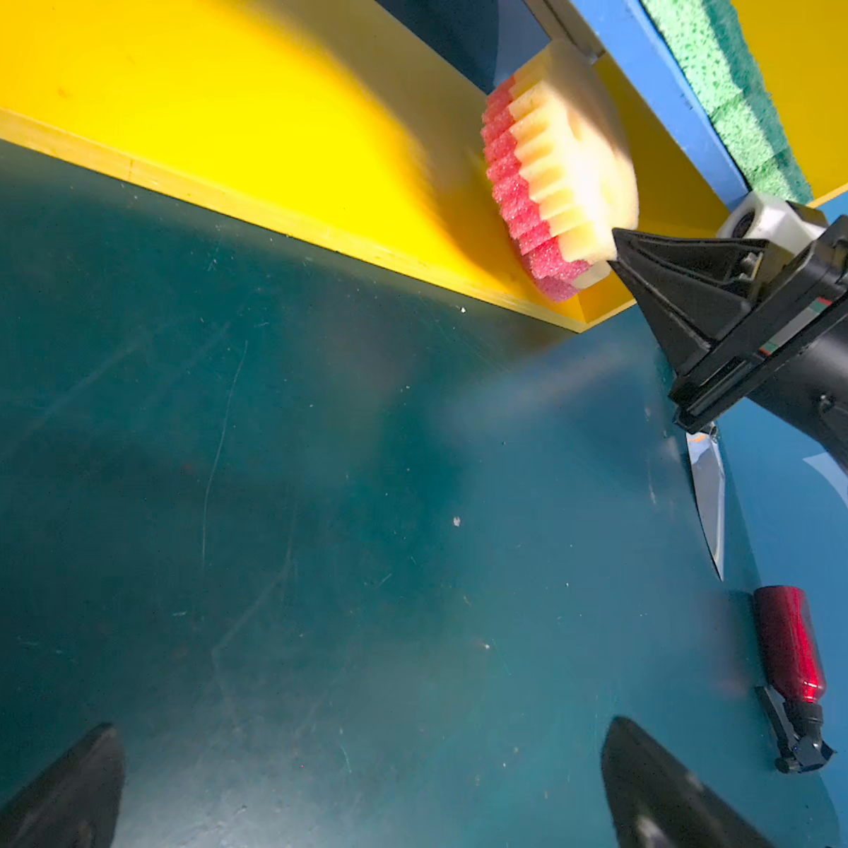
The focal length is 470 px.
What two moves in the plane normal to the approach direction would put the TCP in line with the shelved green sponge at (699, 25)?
Right by 13.3 centimeters and up by 14.8 centimeters
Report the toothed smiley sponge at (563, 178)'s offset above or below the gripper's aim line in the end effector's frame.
Up by 10.1 centimeters
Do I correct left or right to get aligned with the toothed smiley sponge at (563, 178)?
Right
